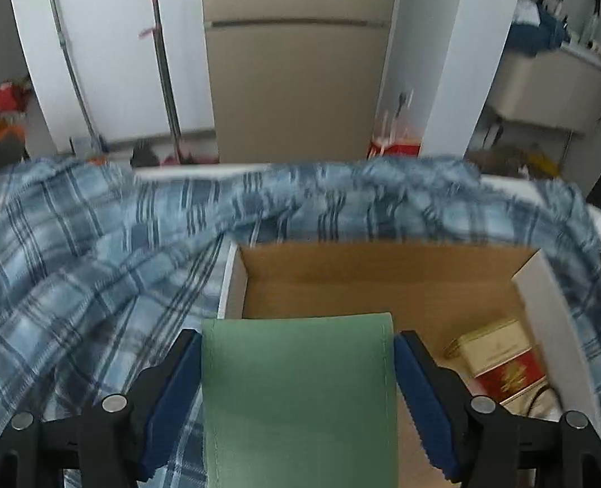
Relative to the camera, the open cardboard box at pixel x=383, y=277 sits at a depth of 24.7 cm.
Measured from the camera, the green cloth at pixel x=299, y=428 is 10.3 cm away.
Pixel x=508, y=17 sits 83.5 cm from the camera.
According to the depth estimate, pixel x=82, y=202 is 27.4 cm from the camera.
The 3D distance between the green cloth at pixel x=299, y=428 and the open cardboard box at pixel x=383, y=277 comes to 16.1 cm.
